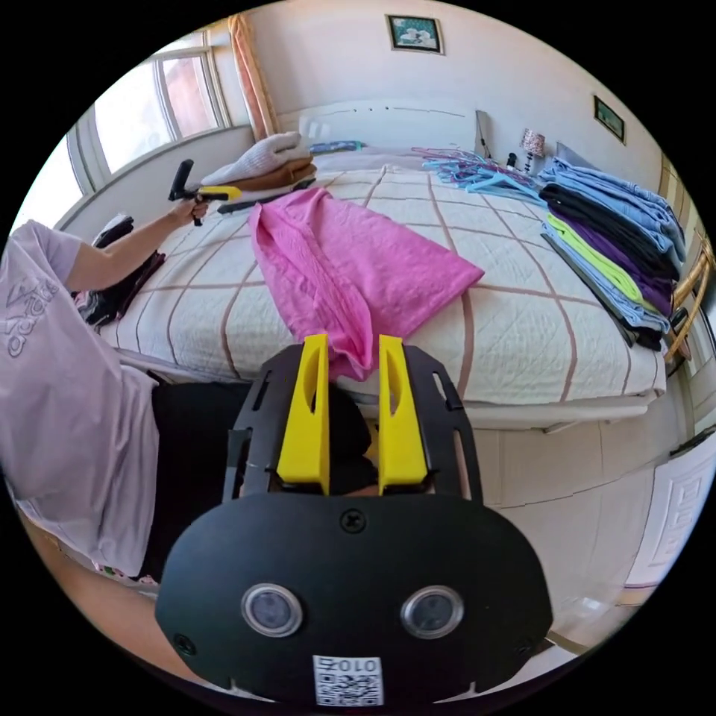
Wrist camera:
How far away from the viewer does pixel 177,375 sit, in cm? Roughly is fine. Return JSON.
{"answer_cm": 39}
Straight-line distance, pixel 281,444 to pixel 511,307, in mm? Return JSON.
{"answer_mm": 319}
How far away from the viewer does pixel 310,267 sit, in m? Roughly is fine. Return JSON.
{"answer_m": 0.28}
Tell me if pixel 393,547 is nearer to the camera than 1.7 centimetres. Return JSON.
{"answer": false}
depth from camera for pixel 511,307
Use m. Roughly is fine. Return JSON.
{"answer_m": 0.24}
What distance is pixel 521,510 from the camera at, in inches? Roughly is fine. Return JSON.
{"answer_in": 20}
